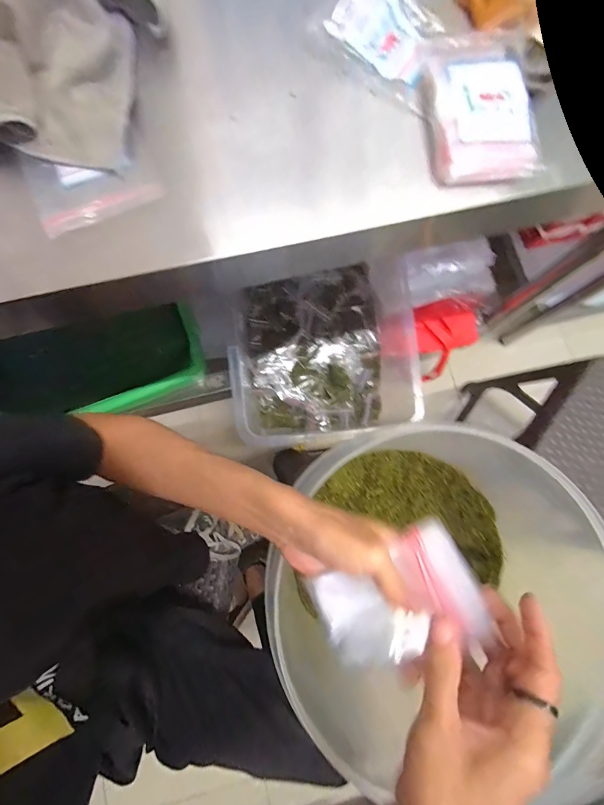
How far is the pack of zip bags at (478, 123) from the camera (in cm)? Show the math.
Edges: (478, 46), (478, 185)
Actual span ≈ 11.9 cm
Apparent span = 185 − 46 = 139 px
Focal length ≈ 350 px
Depth = focal length × actual span ÷ apparent span = 350 × 11.9 ÷ 139 = 30.0 cm
